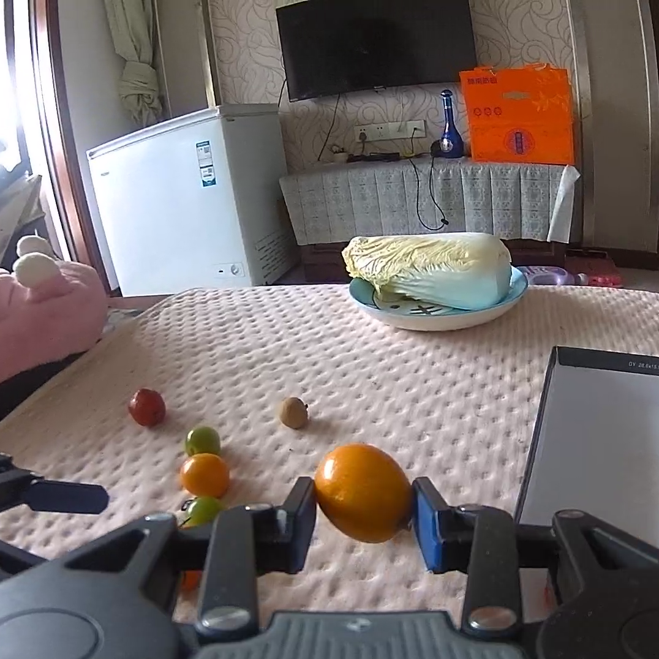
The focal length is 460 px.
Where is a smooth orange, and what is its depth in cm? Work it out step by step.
Location: (361, 487)
Endpoints: (326, 455), (400, 528)
Size in pixels = sqrt((400 - 326)^2 + (528 - 455)^2) = 104 px
Actual size: about 3.2 cm
Distance from the camera = focal length * actual size / size in pixels = 460 * 3.2 / 104 = 14.2 cm
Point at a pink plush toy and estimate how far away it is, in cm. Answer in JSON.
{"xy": [32, 316], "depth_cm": 43.9}
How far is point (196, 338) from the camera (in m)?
0.521
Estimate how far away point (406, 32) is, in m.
1.578
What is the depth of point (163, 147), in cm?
160.6
